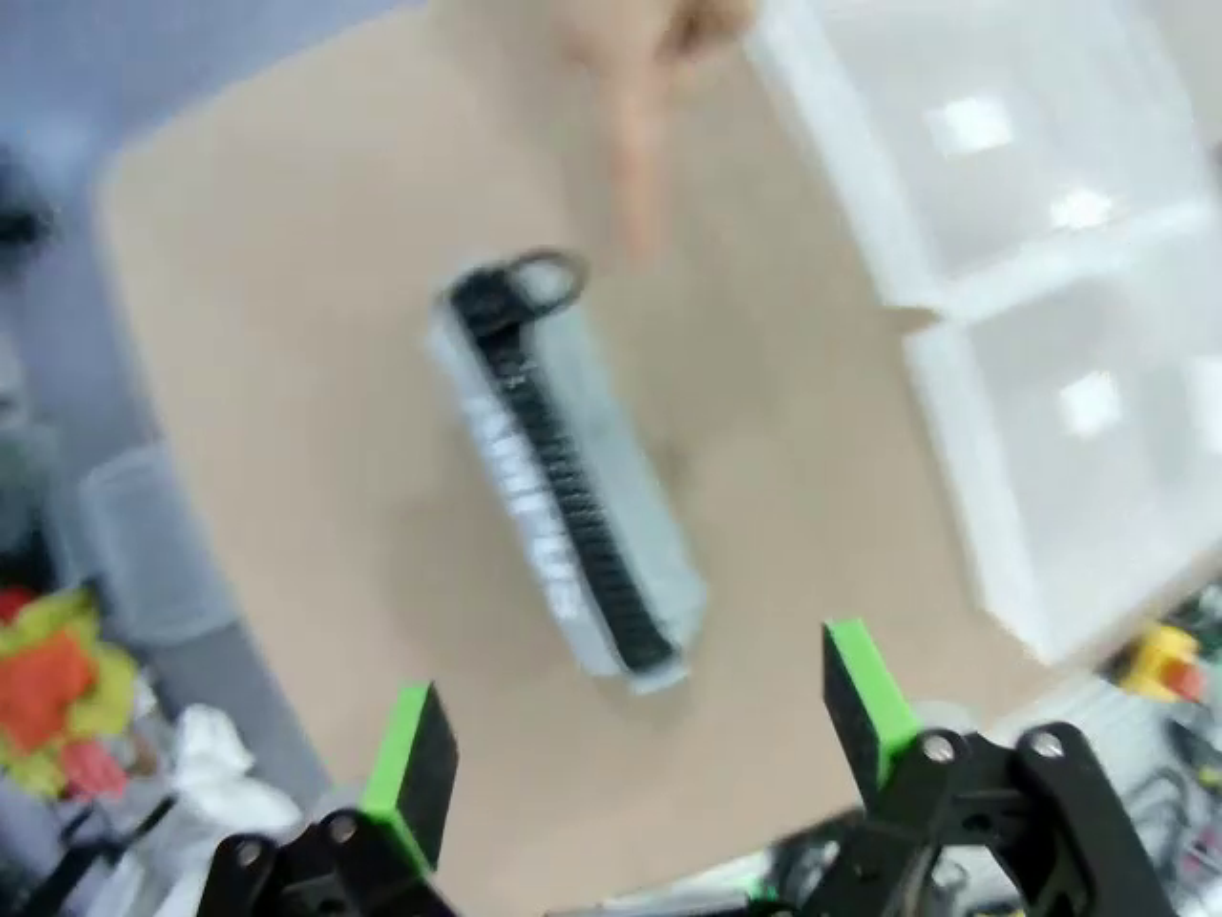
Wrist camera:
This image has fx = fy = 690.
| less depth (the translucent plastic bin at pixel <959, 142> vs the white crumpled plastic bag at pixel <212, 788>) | The translucent plastic bin |
